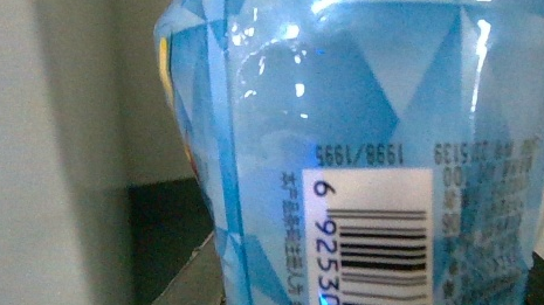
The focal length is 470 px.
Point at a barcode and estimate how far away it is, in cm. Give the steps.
Pixel: (378, 276)
Opposite edges: (308, 269), (431, 267)
Size in the image = sqrt((431 - 308)**2 + (269 - 267)**2) = 123 px
True size ~ 1.7 cm
Depth = focal length * true size / size in the image = 470 * 1.7 / 123 = 6.5 cm
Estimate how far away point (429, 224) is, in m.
0.06
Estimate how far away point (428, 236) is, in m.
0.06
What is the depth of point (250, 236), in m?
0.07
